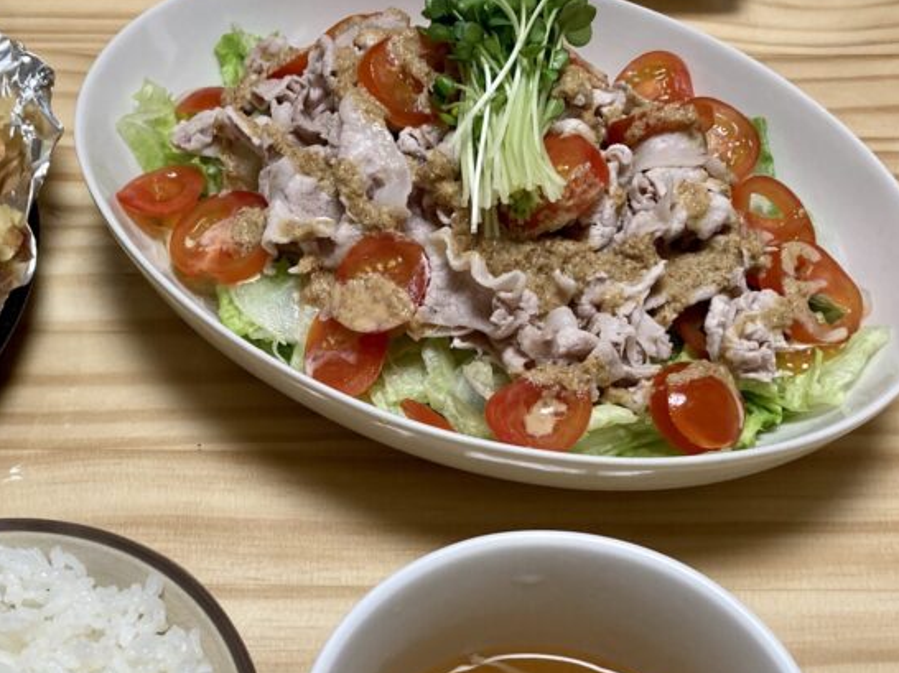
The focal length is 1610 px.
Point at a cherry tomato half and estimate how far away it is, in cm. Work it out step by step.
Pixel: (575, 186)
Endpoints: (532, 237), (595, 145)
Size in pixels = sqrt((595 - 532)**2 + (237 - 145)**2) = 112 px
True size ~ 3.1 cm
Distance from the camera = focal length * true size / size in pixels = 1610 * 3.1 / 112 = 44.6 cm
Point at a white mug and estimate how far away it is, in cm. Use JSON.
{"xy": [669, 662], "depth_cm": 31.5}
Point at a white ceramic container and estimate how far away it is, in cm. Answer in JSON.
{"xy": [623, 32], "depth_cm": 48.9}
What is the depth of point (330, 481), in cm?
41.5
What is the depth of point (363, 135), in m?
0.442
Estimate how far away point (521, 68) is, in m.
0.438
